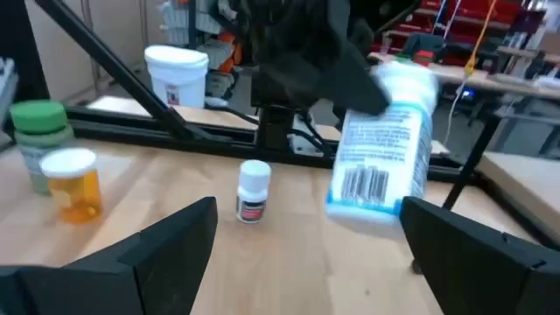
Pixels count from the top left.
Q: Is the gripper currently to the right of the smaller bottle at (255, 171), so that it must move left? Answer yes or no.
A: yes
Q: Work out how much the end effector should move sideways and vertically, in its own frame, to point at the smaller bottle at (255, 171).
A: left 1.5 inches / down 2.5 inches
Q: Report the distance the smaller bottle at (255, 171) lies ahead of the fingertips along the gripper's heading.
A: 7.1 inches
